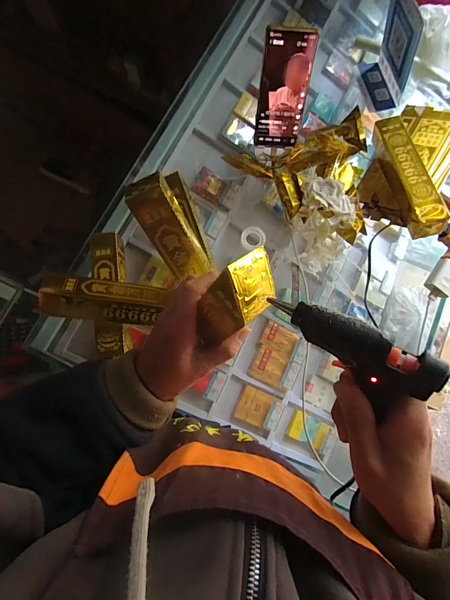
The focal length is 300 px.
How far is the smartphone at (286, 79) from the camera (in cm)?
46.7
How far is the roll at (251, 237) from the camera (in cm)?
52.3
